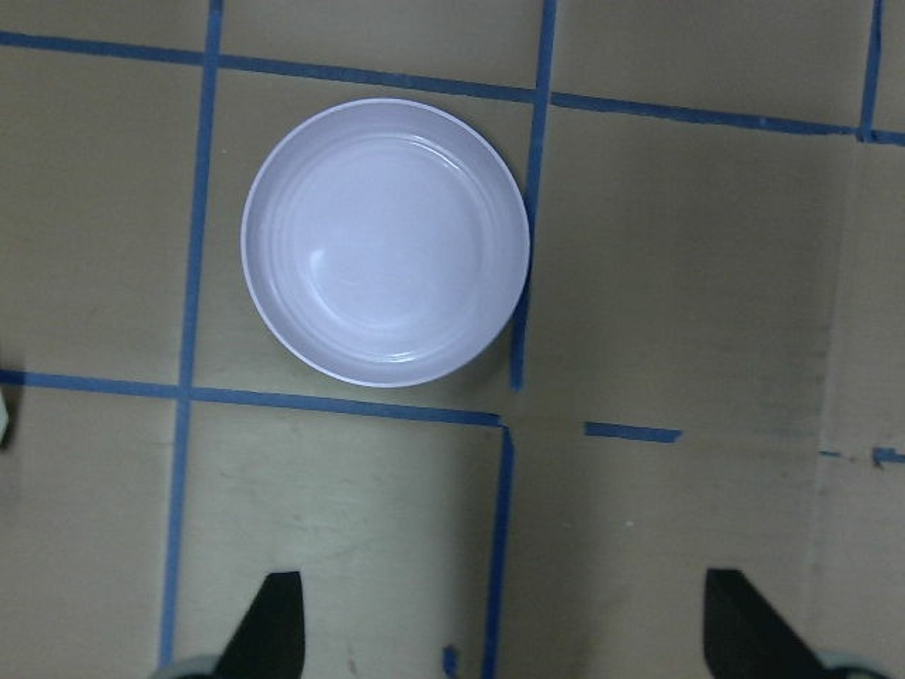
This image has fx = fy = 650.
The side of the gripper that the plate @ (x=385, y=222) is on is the left.
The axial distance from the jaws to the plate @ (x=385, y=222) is 331 mm.
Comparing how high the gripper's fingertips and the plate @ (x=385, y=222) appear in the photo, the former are lower.
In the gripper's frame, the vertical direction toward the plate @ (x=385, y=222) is up.
